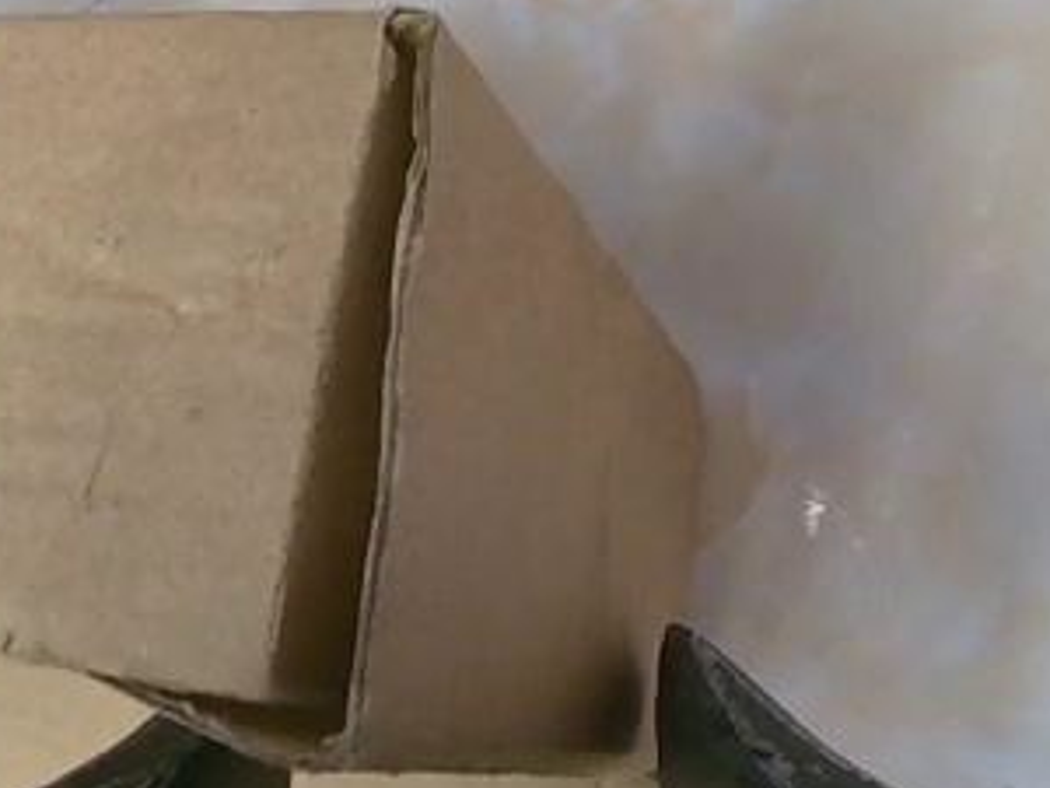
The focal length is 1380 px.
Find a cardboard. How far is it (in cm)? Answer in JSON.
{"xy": [187, 358], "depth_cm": 9.7}
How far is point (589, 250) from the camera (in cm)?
13.3
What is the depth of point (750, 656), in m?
0.174
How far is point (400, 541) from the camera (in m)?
0.097
